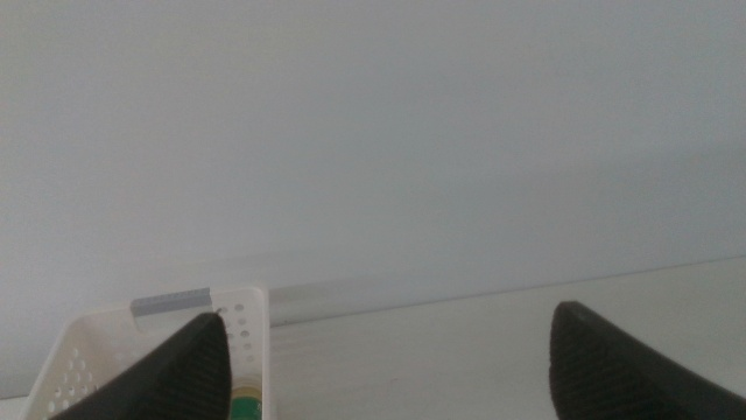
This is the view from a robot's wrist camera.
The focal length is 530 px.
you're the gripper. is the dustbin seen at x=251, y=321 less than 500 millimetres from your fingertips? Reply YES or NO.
YES.
